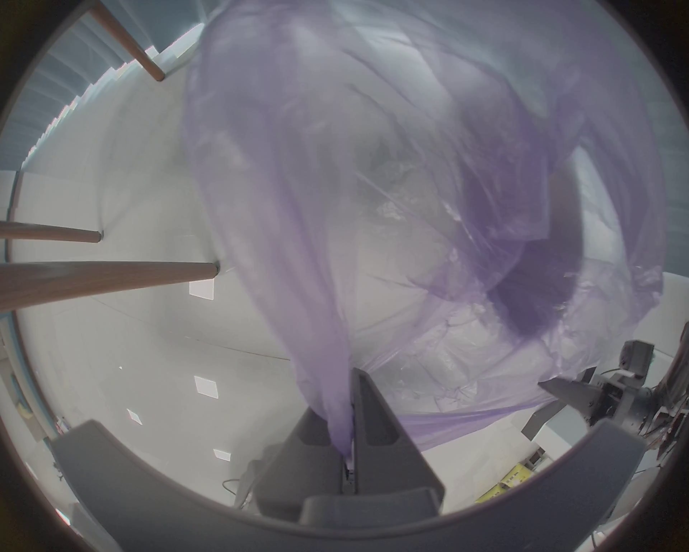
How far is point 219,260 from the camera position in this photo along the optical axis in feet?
0.937

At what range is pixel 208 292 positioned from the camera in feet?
0.931

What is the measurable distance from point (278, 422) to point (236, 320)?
257mm

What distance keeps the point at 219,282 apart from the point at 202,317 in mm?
78

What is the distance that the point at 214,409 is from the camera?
0.314 m

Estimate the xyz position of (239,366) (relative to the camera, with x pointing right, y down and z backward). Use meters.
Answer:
(-0.200, 0.171, -0.308)

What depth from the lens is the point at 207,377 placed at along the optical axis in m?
0.300

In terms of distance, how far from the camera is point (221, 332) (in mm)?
295

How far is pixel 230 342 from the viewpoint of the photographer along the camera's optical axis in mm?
300

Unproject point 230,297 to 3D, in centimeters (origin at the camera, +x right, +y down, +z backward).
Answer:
(-19.7, 3.6, -29.2)

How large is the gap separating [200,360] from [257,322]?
161 mm

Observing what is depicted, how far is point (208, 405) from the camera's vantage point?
31.1cm

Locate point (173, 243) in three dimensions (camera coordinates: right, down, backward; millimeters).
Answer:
(-316, -62, -266)

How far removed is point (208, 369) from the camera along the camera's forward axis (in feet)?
0.979

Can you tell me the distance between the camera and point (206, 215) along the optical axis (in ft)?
0.893

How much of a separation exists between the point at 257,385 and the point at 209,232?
0.990 ft

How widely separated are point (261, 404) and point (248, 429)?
107mm

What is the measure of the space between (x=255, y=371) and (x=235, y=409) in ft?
0.431
